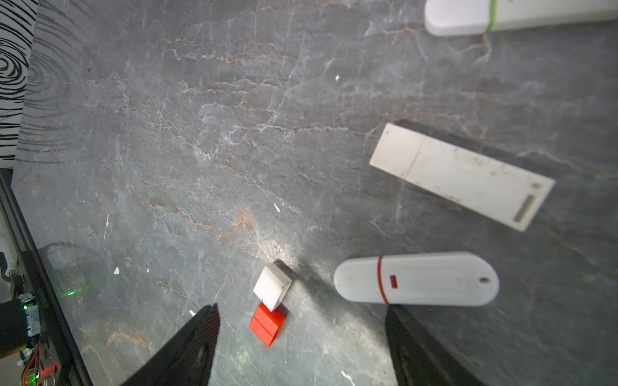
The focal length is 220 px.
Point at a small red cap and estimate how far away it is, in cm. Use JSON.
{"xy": [267, 322], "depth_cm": 11.9}
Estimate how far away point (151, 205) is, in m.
0.184
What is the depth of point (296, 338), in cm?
11.9
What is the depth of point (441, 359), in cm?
6.4
